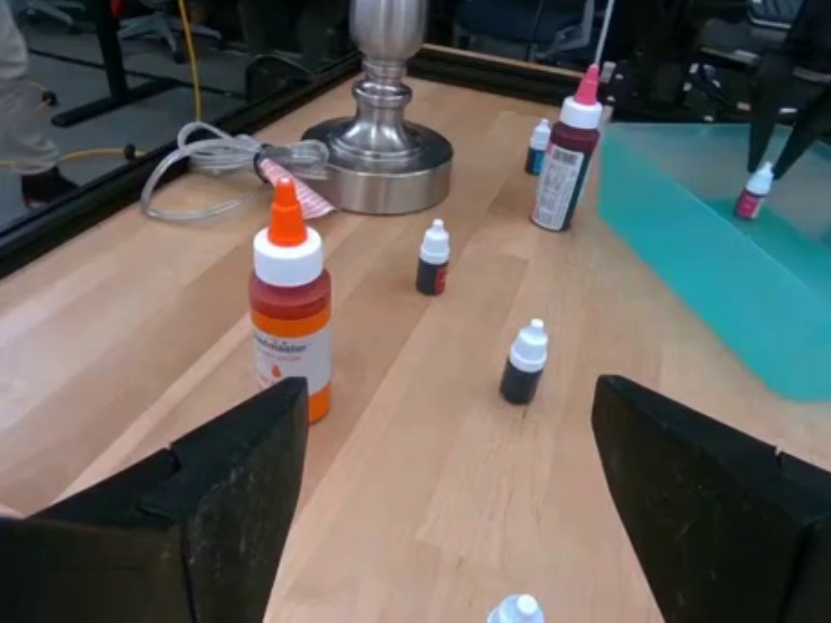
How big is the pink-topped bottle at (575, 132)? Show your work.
Real size ≈ 11.9 cm
Edge pixels: (550, 228), (594, 65)
Size in the image = sqrt((594 - 550)^2 + (228 - 65)^2) = 169 px
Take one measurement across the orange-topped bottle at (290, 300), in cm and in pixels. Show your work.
Real size ≈ 3.3 cm
Edge pixels: (250, 300), (330, 300)
Size in the image = 330 - 250 = 80 px
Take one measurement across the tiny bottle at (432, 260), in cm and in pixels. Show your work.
Real size ≈ 4.9 cm
Edge pixels: (429, 294), (438, 219)
Size in the image = sqrt((438 - 429)^2 + (294 - 219)^2) = 76 px
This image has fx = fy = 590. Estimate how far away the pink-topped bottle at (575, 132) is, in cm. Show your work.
Distance = focal length * real size / size in the image = 590 * 11.9 / 169 = 41.5 cm
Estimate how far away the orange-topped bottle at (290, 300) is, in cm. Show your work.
Distance = focal length * real size / size in the image = 590 * 3.3 / 80 = 24.3 cm
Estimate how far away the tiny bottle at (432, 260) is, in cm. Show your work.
Distance = focal length * real size / size in the image = 590 * 4.9 / 76 = 38.0 cm
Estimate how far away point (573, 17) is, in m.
2.793
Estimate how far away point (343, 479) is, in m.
0.262
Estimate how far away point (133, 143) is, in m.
2.696
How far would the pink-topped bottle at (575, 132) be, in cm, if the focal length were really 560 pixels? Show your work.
Distance = focal length * real size / size in the image = 560 * 11.9 / 169 = 39.4 cm
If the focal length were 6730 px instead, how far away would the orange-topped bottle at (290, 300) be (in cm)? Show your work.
Distance = focal length * real size / size in the image = 6730 * 3.3 / 80 = 277.6 cm
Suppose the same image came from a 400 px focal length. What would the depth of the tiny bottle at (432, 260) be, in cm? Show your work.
Distance = focal length * real size / size in the image = 400 * 4.9 / 76 = 25.8 cm
